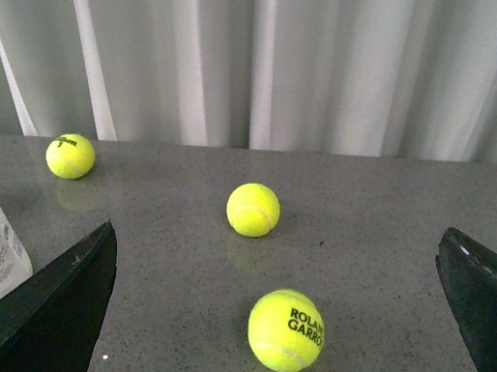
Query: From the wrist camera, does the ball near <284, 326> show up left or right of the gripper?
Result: Should be right.
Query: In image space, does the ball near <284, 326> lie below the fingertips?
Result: Yes.
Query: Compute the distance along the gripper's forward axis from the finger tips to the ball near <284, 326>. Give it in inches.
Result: 5.0 inches more.
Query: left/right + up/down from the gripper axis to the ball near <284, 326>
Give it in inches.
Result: The gripper should go 1.2 inches right and 8.5 inches down.
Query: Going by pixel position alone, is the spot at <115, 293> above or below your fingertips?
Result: In the image, the spot at <115, 293> is below the fingertips.
